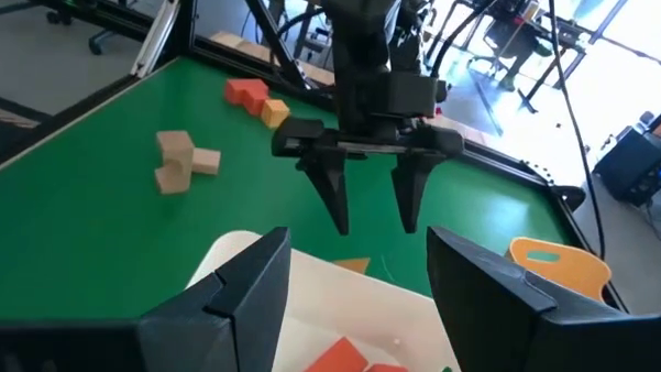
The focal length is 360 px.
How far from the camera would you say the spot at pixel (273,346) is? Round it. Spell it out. nine centimetres
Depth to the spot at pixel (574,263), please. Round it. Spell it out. forty centimetres
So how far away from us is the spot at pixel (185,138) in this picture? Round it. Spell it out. thirty-six centimetres
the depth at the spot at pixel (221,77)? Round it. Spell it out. sixty centimetres
